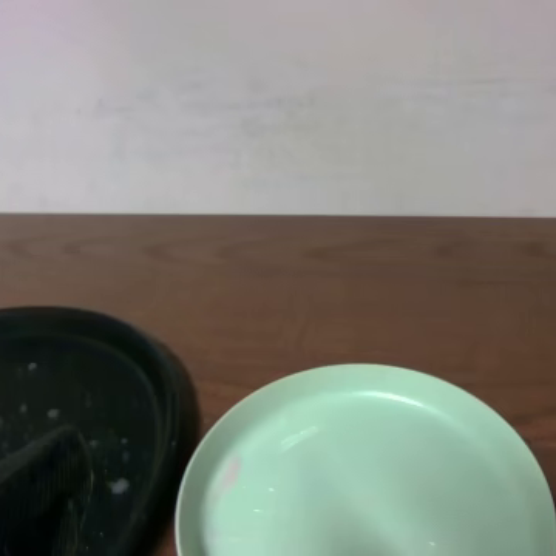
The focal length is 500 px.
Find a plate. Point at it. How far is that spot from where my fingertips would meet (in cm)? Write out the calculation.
Where the fingertips would meet: at (321, 460), depth ≈ 9.5 cm
Plate: at (360, 462), depth ≈ 29.9 cm
Forward = object depth − fingertip depth = 29.9 − 9.5 = 20.4 cm
Right of the fingertips ≈ 2.3 cm
Down from the fingertips ≈ 7.7 cm
Distance = √(forward² + right² + down²) = √(20.4² + 2.3² + 7.7²) = 21.9 cm
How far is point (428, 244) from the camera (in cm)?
55.7
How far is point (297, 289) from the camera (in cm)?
49.2
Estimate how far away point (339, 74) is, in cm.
55.3
